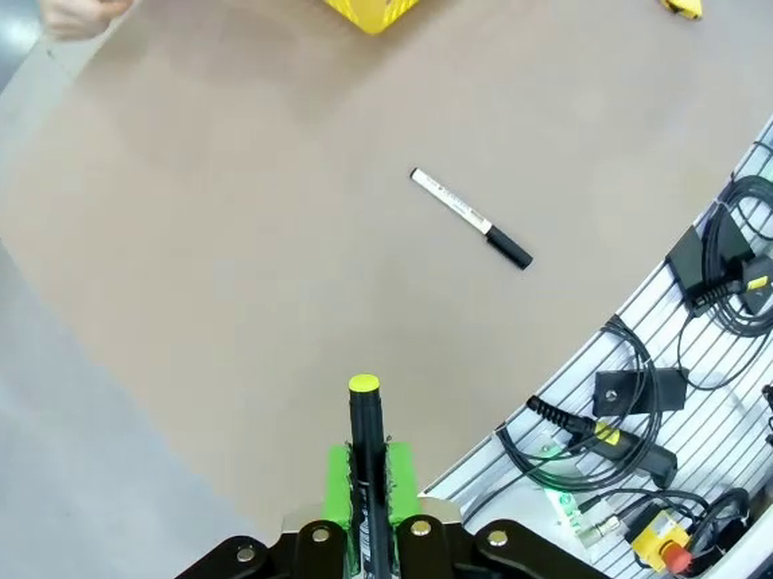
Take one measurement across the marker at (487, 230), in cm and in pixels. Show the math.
Physical size ~ 13.7 cm
Endpoints: (413, 169), (528, 264)
Size in the image = sqrt((528 - 413)**2 + (264 - 169)**2) = 149 px
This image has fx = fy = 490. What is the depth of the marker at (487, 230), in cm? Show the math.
Distance from the camera = focal length * physical size / size in the image = 490 * 13.7 / 149 = 45.1 cm
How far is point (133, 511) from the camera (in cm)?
156.5
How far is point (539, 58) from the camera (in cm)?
39.9
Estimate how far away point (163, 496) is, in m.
1.535
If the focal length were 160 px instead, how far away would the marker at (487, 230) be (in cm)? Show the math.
Distance from the camera = focal length * physical size / size in the image = 160 * 13.7 / 149 = 14.7 cm
